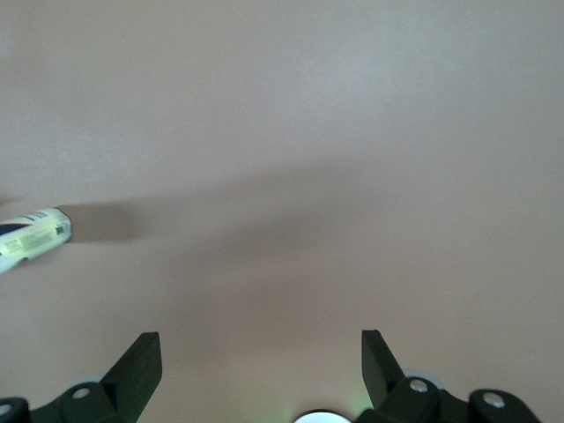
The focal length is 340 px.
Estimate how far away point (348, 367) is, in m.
0.665
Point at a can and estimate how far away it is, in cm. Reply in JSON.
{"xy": [34, 234], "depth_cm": 55.4}
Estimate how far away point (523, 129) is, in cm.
52.2
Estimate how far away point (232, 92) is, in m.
0.549
